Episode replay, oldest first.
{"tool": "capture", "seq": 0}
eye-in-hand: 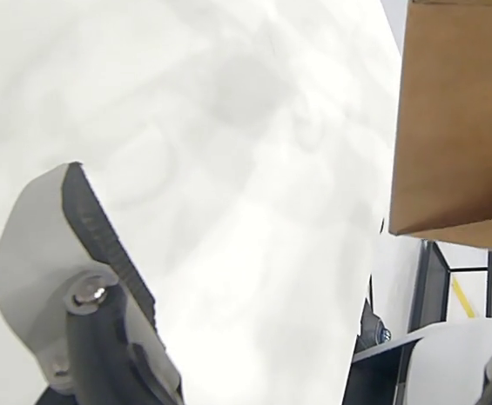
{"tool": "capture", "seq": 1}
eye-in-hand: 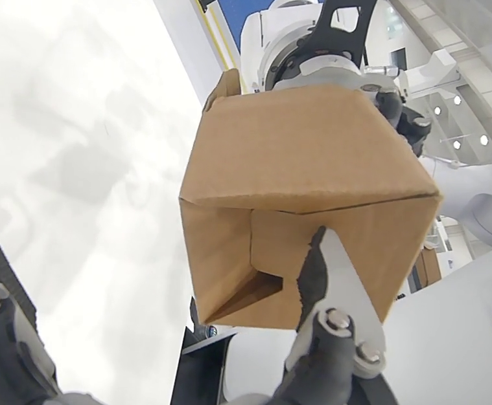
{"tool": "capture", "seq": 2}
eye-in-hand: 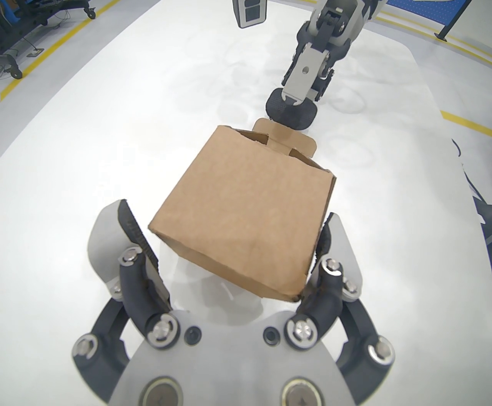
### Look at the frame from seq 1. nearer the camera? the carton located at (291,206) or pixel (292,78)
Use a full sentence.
The nearer to the camera, of the carton located at (291,206) and pixel (292,78), is the carton located at (291,206).

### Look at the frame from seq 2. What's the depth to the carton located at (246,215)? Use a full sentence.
The carton located at (246,215) appears at a camera distance of 9.6 centimetres.

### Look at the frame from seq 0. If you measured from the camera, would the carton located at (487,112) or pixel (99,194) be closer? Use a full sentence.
Of the two, the carton located at (487,112) and pixel (99,194), the one nearest the camera is the carton located at (487,112).

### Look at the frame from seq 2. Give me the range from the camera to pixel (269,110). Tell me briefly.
From the lens, pixel (269,110) is about 23.1 centimetres away.

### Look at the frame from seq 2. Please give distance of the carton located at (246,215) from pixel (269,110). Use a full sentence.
The segment joining the carton located at (246,215) and pixel (269,110) has a length of 18.9 centimetres.

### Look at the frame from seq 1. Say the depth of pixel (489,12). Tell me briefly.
Pixel (489,12) lies at roughly 520.5 centimetres from the camera.

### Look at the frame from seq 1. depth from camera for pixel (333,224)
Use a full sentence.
Seen from the camera, pixel (333,224) lies at a depth of 11.9 centimetres.

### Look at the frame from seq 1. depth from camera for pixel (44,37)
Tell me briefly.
The distance from the camera to pixel (44,37) is 30.2 centimetres.

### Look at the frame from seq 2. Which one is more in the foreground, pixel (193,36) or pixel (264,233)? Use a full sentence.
Comparing pixel (193,36) and pixel (264,233), the smaller distance from the camera belongs to pixel (264,233).

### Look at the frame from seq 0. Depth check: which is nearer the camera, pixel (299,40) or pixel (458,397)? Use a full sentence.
In the depth comparison of pixel (299,40) and pixel (458,397), the closer one is pixel (299,40).

